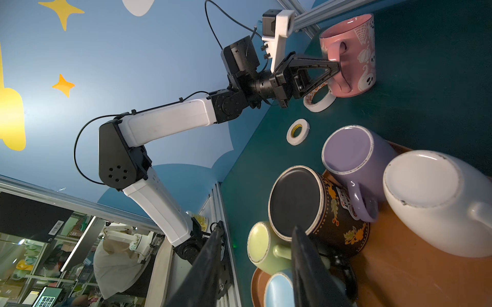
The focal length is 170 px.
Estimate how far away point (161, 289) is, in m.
0.754
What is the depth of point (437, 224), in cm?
14.9
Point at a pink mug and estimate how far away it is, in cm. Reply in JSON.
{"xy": [357, 53], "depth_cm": 29.4}
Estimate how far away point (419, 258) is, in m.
0.204
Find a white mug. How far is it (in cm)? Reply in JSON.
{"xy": [431, 202], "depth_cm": 14.4}
